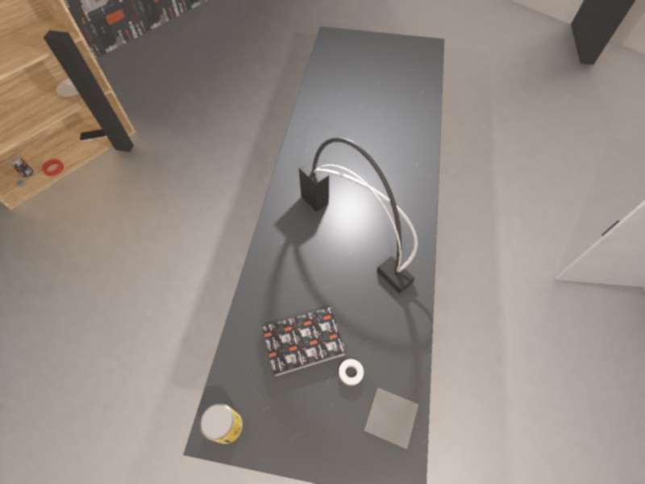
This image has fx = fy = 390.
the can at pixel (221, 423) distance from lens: 85.6 cm.
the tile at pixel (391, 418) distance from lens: 95.6 cm.
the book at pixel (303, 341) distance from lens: 103.2 cm.
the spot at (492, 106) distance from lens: 257.7 cm.
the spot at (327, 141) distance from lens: 104.3 cm.
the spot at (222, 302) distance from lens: 188.6 cm.
